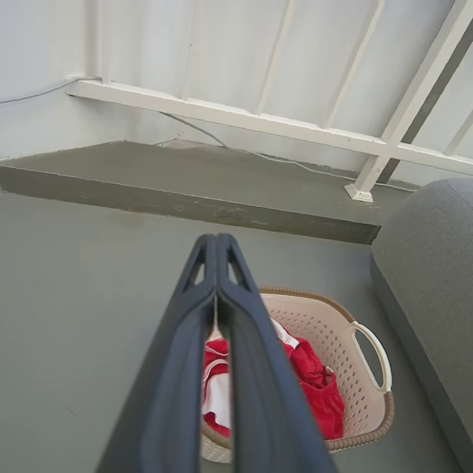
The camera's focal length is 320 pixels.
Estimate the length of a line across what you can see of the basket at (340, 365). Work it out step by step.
Actual size ≈ 21.7 cm
Edges: (309, 292), (373, 441)
Apparent size = sqrt((373 - 309)^2 + (441 - 292)^2) = 162 px
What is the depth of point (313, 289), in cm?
73.6
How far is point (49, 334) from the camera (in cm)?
53.0
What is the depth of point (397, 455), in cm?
48.6
